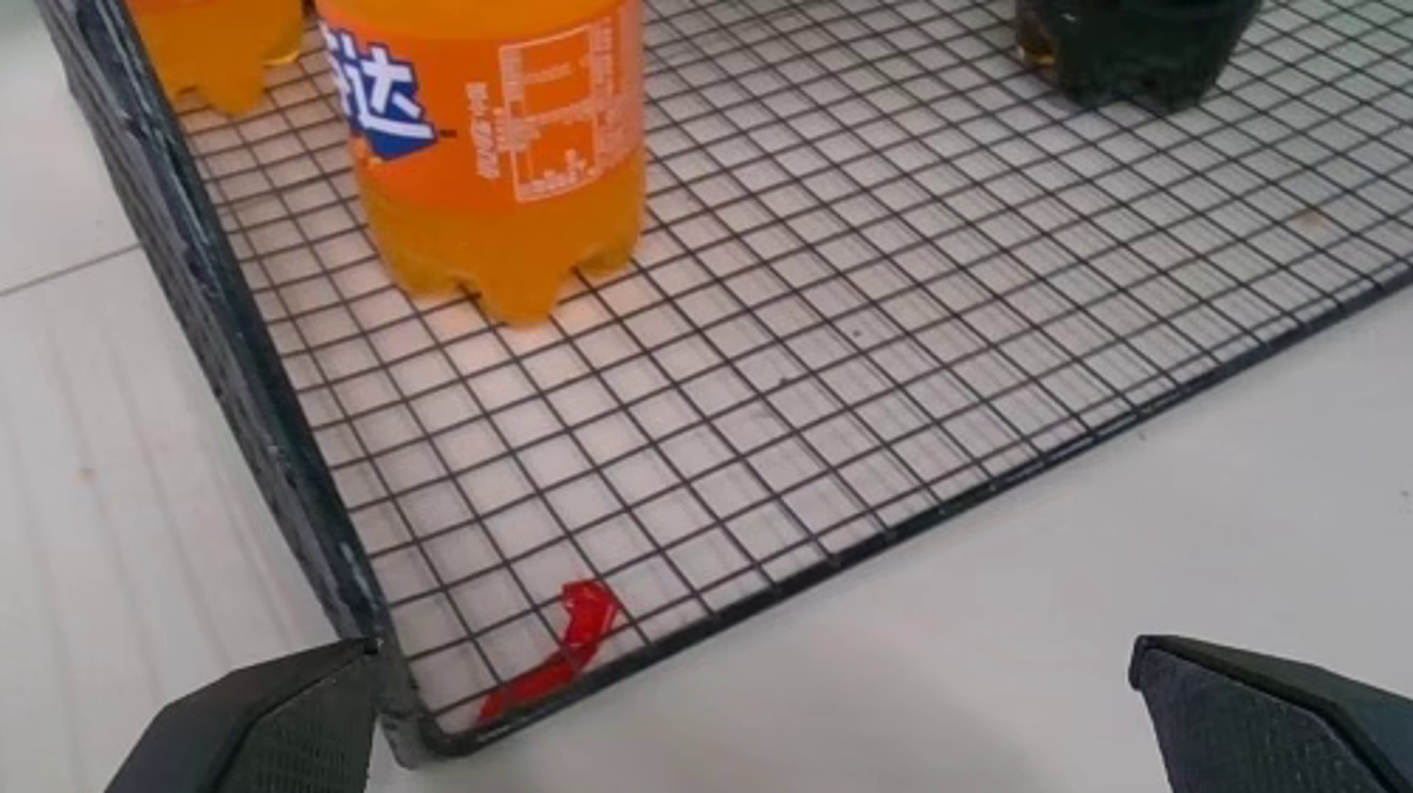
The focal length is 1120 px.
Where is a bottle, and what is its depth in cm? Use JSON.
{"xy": [480, 1], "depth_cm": 18.5}
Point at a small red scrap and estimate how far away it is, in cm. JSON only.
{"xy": [593, 608], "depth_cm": 19.6}
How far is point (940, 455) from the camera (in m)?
0.216
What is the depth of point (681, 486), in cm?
21.4
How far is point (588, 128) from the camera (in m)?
0.209
